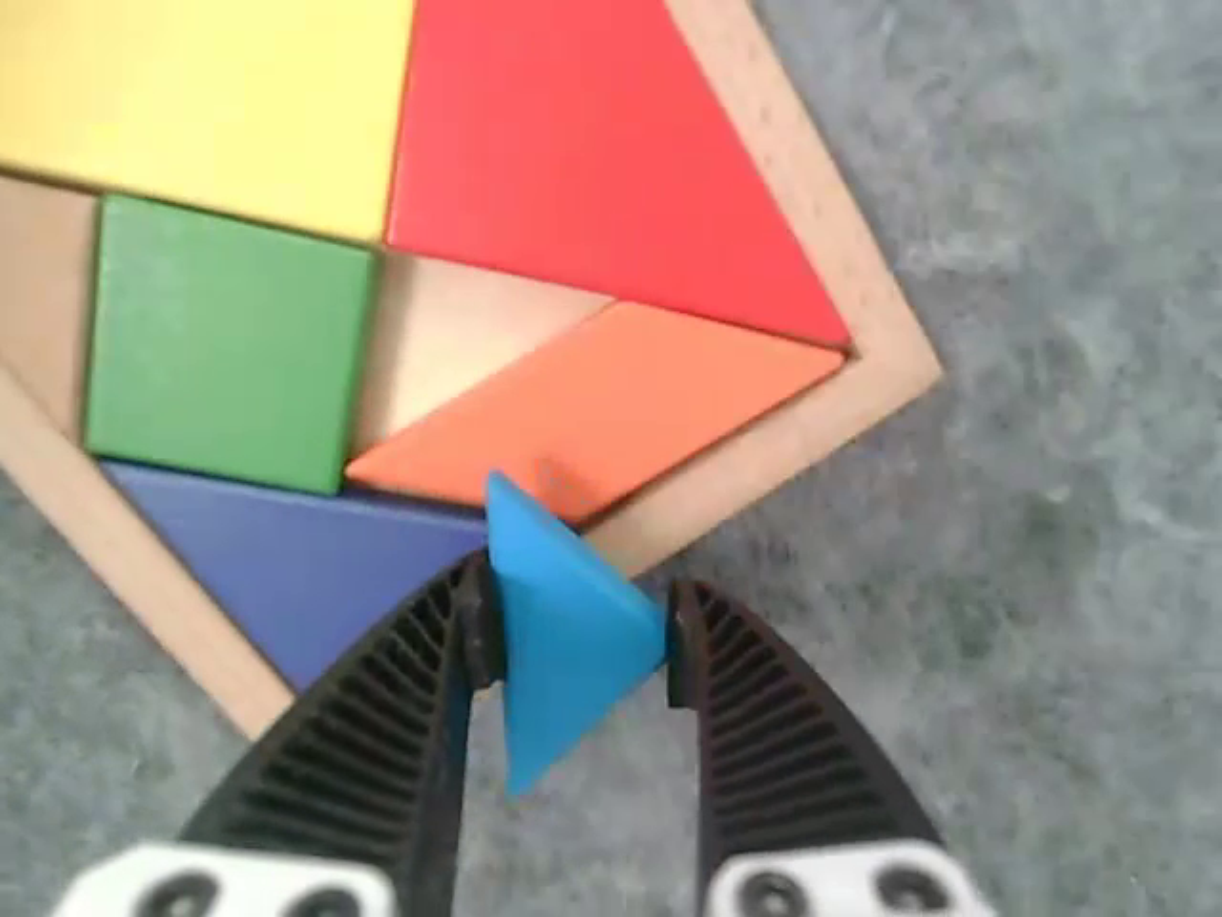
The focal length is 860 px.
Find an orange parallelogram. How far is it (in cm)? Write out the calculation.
Location: (613, 411)
Endpoints: (549, 338), (638, 487)
Size in the image = sqrt((638 - 549)**2 + (487 - 338)**2) = 174 px
Actual size ~ 2.6 cm
Distance from the camera = focal length * actual size / size in the image = 860 * 2.6 / 174 = 12.9 cm
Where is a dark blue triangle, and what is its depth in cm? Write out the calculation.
Location: (287, 554)
Endpoints: (272, 664), (294, 494)
Size in the image = sqrt((294 - 272)**2 + (664 - 494)**2) = 171 px
Actual size ~ 2.7 cm
Distance from the camera = focal length * actual size / size in the image = 860 * 2.7 / 171 = 13.6 cm
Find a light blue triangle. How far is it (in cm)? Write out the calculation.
Location: (562, 633)
Endpoints: (504, 633), (664, 620)
Size in the image = sqrt((664 - 504)**2 + (633 - 620)**2) = 161 px
Actual size ~ 2.3 cm
Distance from the camera = focal length * actual size / size in the image = 860 * 2.3 / 161 = 12.3 cm
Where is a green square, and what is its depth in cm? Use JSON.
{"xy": [230, 346], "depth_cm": 11.9}
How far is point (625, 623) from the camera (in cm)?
11.9
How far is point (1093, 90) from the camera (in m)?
0.131
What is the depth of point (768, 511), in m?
0.142
